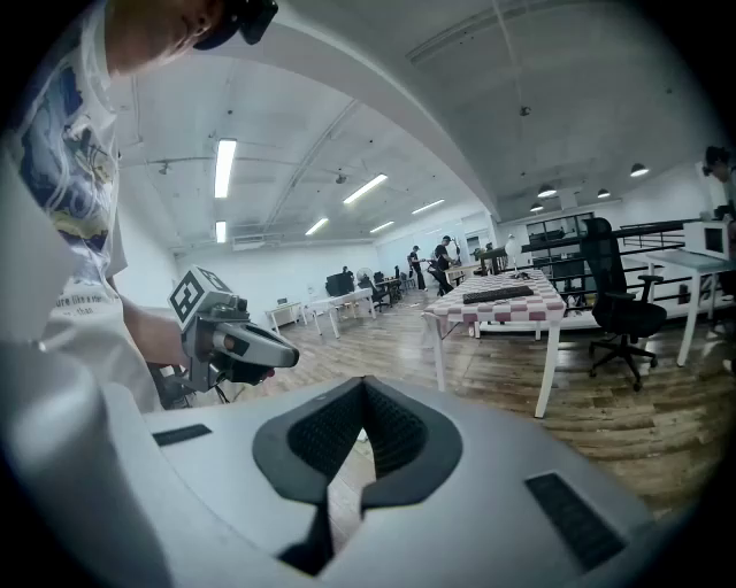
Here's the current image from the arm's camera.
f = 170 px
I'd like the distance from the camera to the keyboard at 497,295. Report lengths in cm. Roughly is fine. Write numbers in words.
Ninety-three centimetres.
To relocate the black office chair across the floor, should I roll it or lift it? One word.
Roll
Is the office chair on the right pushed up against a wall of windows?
No, it's out on the open floor beside a table, with black railings behind it.
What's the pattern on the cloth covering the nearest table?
It's a pink and white checkered pattern.
